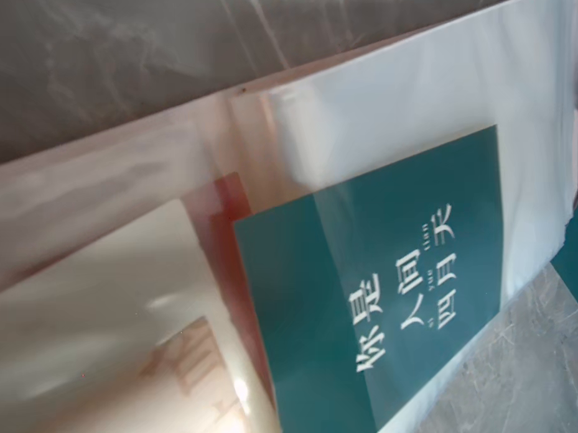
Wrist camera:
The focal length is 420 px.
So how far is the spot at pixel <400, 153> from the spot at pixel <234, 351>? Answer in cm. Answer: 8.1 cm
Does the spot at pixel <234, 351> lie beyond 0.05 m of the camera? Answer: yes
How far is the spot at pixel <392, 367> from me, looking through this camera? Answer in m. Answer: 0.155 m
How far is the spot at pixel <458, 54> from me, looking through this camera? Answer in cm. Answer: 15.6 cm
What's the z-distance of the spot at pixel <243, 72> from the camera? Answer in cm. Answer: 12.9 cm
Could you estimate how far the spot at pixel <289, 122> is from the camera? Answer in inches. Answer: 4.6 in
